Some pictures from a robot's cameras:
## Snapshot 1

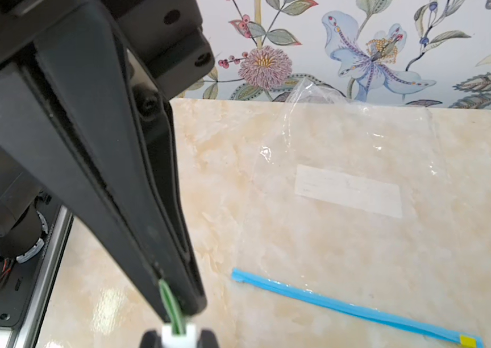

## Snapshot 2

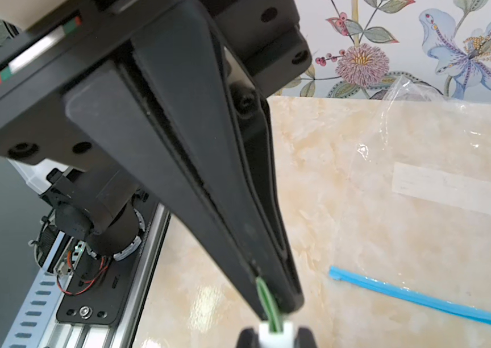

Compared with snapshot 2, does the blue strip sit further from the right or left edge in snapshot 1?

right

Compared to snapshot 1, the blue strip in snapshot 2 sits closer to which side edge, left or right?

right

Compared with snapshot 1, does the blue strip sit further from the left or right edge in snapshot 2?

left

